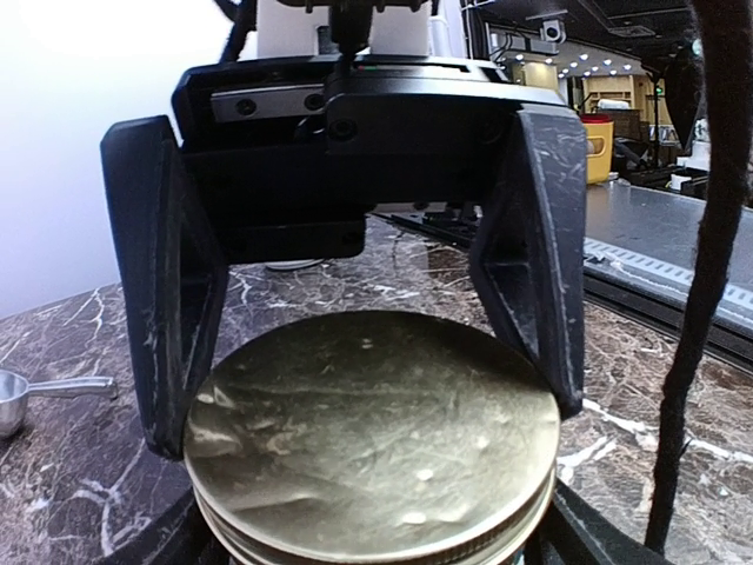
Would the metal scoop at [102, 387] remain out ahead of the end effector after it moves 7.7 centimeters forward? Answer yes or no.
yes
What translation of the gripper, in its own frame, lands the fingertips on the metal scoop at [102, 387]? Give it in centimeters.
The gripper should go 18.3 centimeters left, 7.0 centimeters down and 11.7 centimeters forward.
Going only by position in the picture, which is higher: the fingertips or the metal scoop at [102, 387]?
In the picture, the metal scoop at [102, 387] appears higher than the fingertips.
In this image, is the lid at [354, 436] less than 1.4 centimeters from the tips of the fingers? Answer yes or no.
no
